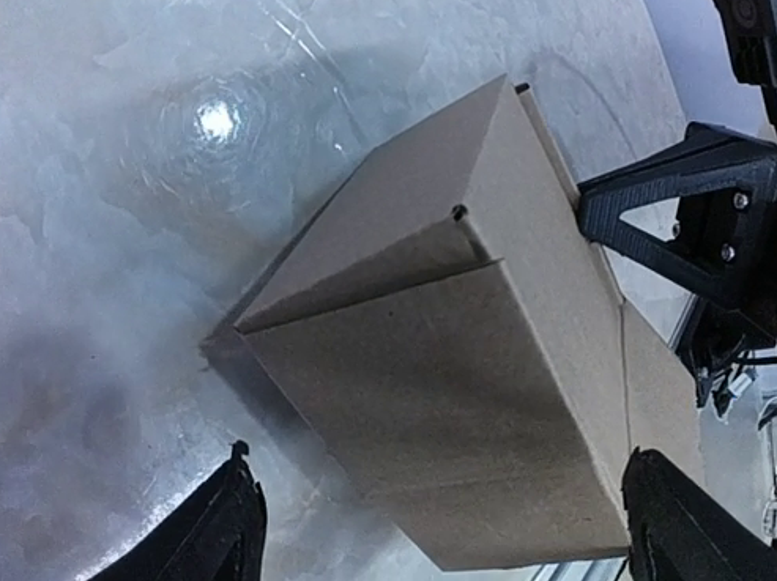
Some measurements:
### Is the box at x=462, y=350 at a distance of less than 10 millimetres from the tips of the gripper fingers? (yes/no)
No

